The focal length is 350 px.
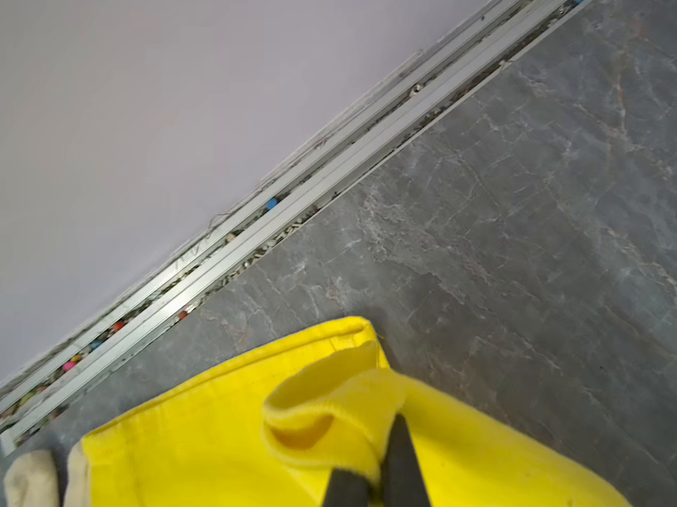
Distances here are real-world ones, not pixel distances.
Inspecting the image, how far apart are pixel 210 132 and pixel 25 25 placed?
10.6cm

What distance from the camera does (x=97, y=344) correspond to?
0.351 metres

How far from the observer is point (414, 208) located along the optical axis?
24.8 cm

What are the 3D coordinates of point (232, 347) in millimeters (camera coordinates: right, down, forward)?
(-76, 64, 270)

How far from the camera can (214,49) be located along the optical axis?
0.201m

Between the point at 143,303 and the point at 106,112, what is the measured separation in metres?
0.193

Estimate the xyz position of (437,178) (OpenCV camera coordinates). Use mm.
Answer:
(72, -51, 247)

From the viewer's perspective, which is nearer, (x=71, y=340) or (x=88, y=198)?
(x=88, y=198)

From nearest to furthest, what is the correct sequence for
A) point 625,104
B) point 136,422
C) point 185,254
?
point 625,104 < point 136,422 < point 185,254

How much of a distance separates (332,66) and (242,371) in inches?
8.63

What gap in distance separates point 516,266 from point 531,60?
14.3 centimetres

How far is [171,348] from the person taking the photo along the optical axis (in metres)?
0.281

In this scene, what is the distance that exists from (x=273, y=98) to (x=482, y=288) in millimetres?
194

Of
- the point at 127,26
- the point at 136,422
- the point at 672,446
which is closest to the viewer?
the point at 127,26

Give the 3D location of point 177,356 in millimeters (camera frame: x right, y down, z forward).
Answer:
(-119, 72, 279)

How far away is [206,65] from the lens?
0.207 m

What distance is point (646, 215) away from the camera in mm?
213

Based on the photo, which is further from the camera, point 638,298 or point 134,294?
point 134,294

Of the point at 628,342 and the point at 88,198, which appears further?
the point at 88,198

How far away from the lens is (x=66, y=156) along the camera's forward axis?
20.7 cm

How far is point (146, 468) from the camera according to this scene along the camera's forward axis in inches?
10.17

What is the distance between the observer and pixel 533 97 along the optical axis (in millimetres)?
238

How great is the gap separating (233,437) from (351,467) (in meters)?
0.211
